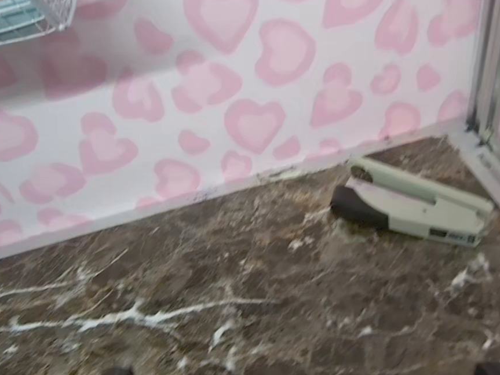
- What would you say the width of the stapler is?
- 5.7 cm
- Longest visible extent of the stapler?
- 14.3 cm
